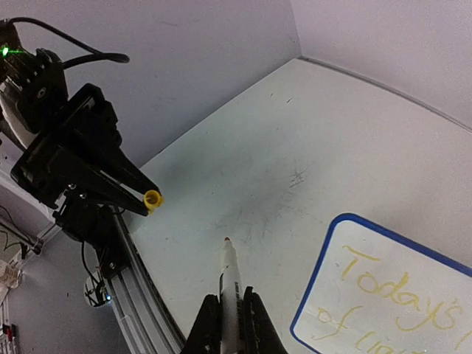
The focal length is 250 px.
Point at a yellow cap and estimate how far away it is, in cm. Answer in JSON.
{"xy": [153, 198], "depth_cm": 17.5}
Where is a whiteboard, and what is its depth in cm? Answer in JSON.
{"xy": [384, 294], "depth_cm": 19.4}
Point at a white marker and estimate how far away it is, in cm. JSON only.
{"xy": [230, 279], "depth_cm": 10.1}
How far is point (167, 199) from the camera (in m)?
0.564
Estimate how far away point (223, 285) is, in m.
0.100
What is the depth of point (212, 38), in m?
0.619
